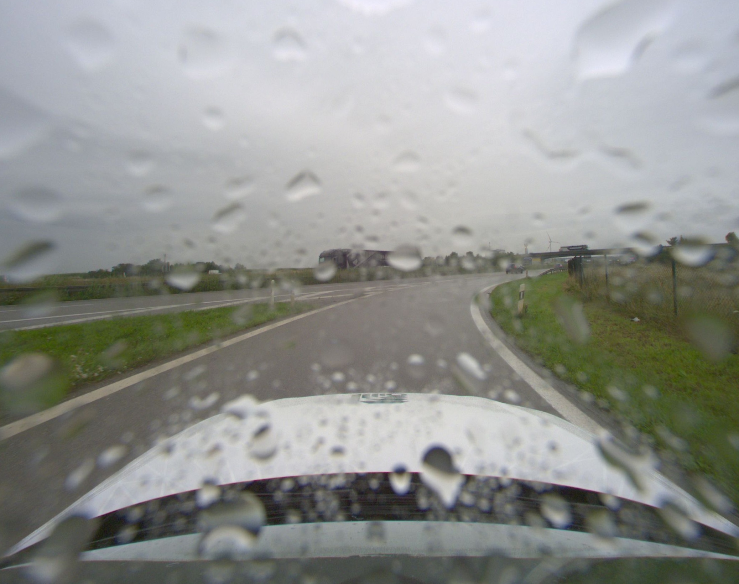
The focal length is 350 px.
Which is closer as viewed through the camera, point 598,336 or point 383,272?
point 598,336

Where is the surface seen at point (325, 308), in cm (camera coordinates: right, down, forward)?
(-153, 53, 1216)

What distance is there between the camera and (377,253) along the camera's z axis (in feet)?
168

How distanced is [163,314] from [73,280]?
1408 centimetres

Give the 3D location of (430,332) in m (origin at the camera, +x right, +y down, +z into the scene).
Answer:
(1.35, 0.87, 7.75)

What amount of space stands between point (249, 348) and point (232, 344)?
2.17 feet

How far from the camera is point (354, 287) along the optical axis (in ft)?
80.4

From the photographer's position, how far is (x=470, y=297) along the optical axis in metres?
15.6

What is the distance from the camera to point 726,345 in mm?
5723

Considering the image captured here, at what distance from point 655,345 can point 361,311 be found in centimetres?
756

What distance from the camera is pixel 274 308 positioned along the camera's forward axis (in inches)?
464

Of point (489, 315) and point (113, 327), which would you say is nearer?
point (113, 327)

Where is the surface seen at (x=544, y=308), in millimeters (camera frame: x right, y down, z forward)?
(5962, 523, 11757)

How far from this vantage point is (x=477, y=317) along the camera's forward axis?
33.1 feet

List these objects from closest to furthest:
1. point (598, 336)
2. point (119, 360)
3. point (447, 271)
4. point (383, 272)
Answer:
point (119, 360), point (598, 336), point (383, 272), point (447, 271)

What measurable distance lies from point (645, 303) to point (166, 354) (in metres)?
10.4

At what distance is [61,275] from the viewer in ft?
63.2

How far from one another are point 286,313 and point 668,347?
897 cm

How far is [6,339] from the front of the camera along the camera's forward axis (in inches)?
290

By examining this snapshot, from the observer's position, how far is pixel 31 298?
54.9 ft

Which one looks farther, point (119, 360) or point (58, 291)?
point (58, 291)

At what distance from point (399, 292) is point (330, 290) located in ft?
14.8

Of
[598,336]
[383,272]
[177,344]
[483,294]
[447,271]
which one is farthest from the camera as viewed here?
[447,271]
